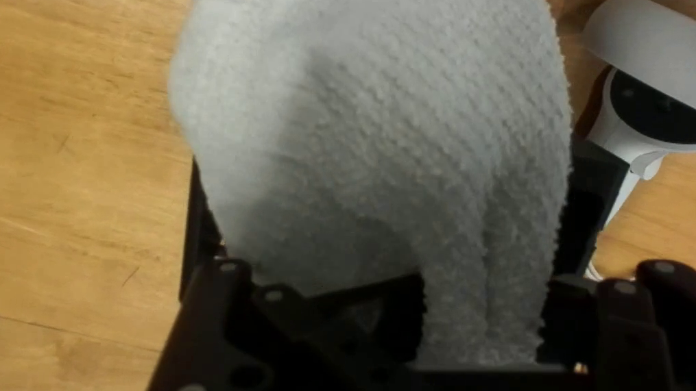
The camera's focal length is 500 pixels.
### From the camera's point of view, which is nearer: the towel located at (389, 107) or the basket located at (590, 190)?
I'd say the towel.

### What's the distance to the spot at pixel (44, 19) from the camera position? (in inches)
Roughly 10.1 in.

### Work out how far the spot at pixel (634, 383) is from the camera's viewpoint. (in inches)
Roughly 3.3 in from the viewpoint.

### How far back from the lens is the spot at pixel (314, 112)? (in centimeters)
Depth: 13.4 cm.

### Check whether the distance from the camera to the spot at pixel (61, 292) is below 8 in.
no

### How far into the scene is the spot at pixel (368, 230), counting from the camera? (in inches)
Approximately 5.5 in.

